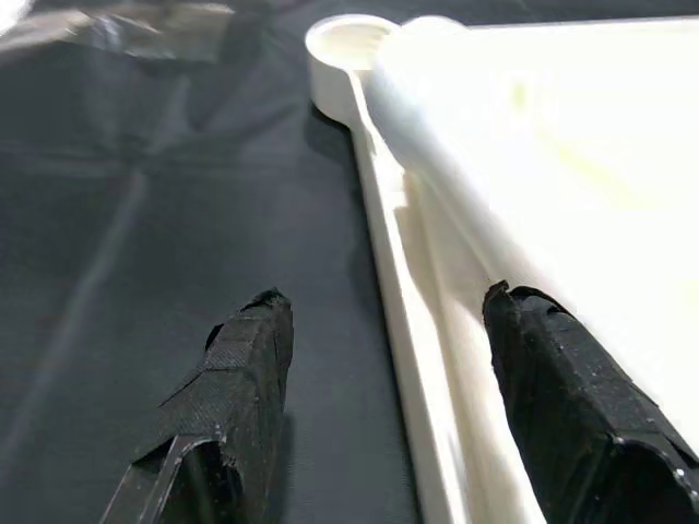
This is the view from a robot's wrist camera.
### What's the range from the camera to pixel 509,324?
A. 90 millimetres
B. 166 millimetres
A.

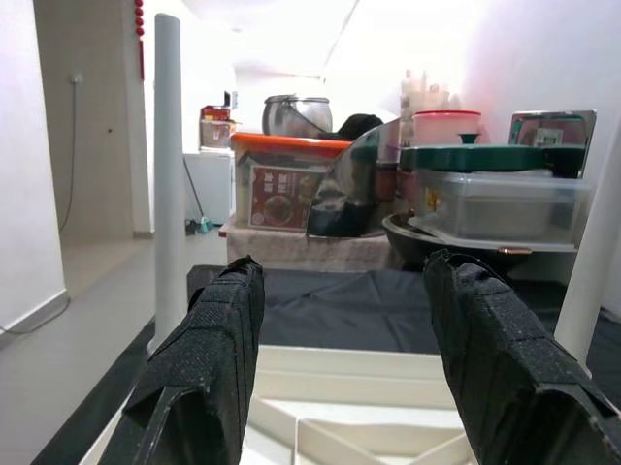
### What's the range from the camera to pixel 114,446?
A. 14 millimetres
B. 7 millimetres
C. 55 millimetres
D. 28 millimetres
C.

